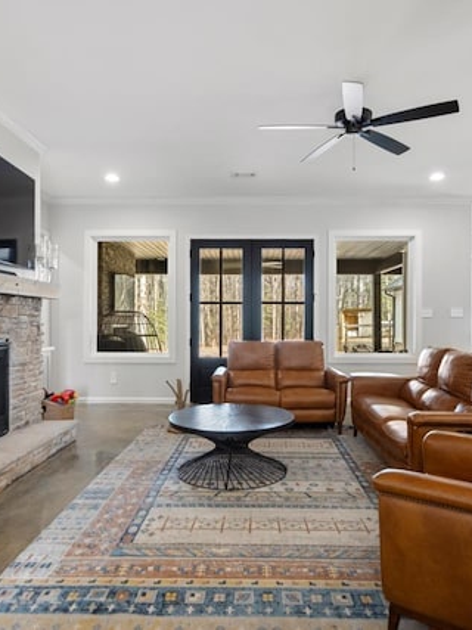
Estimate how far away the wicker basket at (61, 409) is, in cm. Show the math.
Edges: (43, 410), (75, 411)
Actual span ≈ 31.0 cm
Span in the image = √((75 − 43)² + (411 − 410)²) = 32 px
Focal length ≈ 440 px
Depth = focal length × actual span / span in the image = 440 × 31.0 / 32 = 426.2 cm
